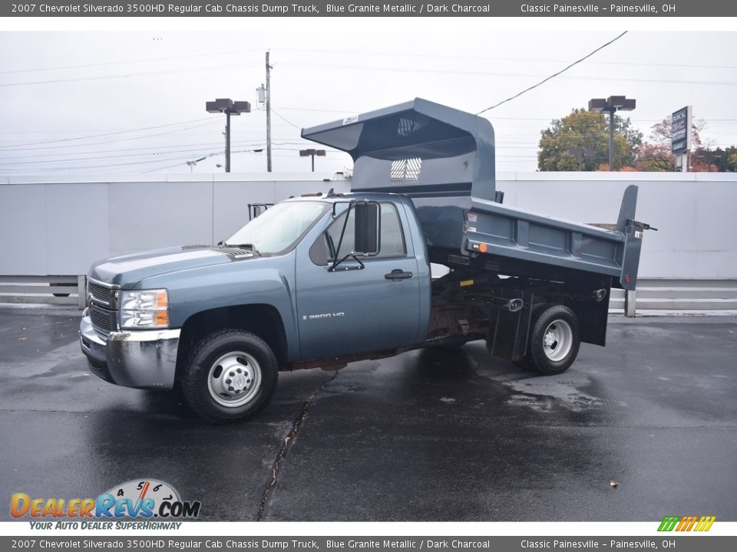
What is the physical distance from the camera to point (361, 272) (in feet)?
20.2

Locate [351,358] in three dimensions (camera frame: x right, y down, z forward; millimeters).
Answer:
(-177, 846, 6426)

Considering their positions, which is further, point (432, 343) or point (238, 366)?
point (432, 343)

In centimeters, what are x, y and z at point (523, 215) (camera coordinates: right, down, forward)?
(170, -66, 686)

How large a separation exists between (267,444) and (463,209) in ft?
9.96

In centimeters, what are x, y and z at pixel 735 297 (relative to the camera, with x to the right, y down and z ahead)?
(734, 42, 1255)

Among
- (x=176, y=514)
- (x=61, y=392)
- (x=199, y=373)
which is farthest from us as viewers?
(x=61, y=392)

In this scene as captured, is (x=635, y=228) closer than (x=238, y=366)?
No

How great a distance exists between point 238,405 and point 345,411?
108cm

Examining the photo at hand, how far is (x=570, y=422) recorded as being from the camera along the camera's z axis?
5875mm

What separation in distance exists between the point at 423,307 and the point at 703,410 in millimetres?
2992

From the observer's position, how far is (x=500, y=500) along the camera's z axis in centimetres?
420

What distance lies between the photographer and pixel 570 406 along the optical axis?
21.0 ft

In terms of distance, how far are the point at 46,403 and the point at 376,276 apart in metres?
3.55

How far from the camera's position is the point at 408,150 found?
293 inches

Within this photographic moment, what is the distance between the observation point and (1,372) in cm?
755

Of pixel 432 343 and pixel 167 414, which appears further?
pixel 432 343

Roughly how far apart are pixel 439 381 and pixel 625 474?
288 centimetres

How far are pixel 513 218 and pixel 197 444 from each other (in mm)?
3965

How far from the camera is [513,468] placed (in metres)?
4.76

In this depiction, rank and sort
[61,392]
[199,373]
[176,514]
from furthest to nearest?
[61,392], [199,373], [176,514]

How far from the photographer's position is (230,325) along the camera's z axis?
5914 mm

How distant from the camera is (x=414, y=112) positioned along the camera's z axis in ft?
20.6
